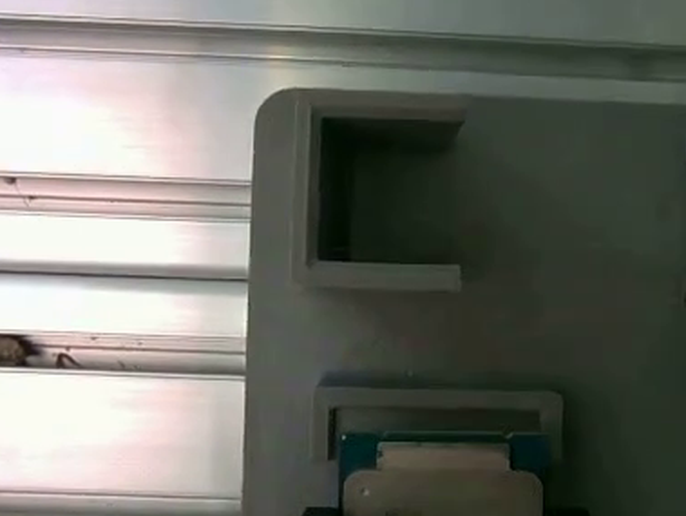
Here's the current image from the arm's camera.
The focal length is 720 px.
The bench at (76, 270) lies at roughly 18.7 centimetres from the camera.
Looking through the camera, the holder tray at (600, 324) is about 17.3 centimetres away.
The holder tray at (600, 324) and the bench at (76, 270) sit about 13.2 centimetres from each other.
The distance separating the point at (638, 399) and the point at (592, 20) is roughly 9.7 centimetres.
The depth of the point at (203, 104) is 18.4 centimetres.
